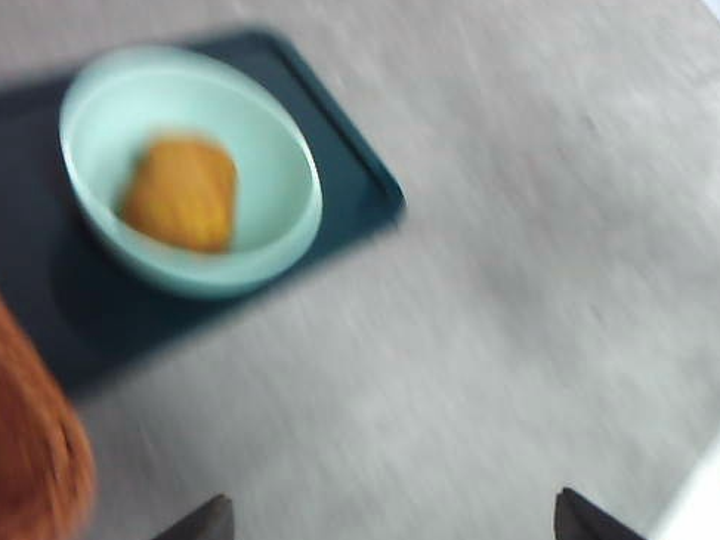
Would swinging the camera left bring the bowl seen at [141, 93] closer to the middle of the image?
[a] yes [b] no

a

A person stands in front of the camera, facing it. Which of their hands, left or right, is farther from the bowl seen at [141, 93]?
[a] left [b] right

a

